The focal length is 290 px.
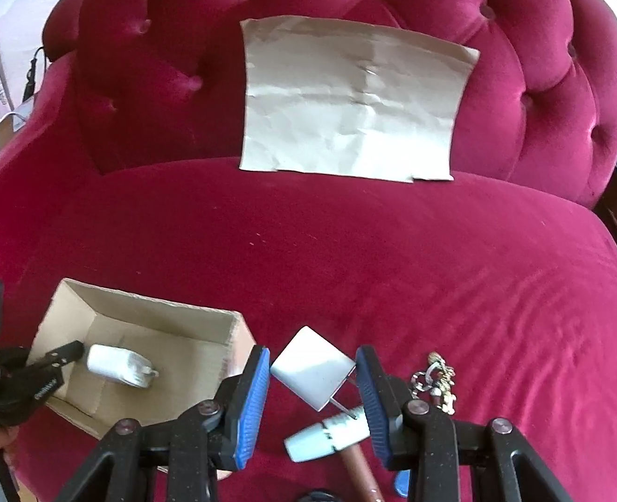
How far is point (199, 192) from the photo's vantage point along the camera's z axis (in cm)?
37.8

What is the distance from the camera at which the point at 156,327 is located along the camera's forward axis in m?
0.237

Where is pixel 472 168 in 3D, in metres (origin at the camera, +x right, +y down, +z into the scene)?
(0.260, -0.138, 0.393)

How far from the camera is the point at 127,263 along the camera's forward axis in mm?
306

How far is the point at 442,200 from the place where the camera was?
34.2 cm

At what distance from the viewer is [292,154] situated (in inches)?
15.46

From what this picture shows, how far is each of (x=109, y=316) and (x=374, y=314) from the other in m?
0.275

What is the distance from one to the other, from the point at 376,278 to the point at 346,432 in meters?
0.150

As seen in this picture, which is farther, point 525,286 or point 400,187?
point 400,187

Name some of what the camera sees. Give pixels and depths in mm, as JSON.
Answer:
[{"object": "pale tube", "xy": [326, 434], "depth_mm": 172}, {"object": "white plug adapter", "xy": [312, 368], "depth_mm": 109}, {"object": "sofa seat", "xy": [412, 258], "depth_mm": 287}]

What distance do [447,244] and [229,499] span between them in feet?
1.074

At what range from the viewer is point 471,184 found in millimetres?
368

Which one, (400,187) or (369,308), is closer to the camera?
(369,308)

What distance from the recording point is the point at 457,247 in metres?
0.293

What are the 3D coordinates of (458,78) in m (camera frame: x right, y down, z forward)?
(0.200, -0.241, 0.301)

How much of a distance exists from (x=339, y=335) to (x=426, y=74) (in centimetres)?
34.4

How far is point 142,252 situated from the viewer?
0.314 m
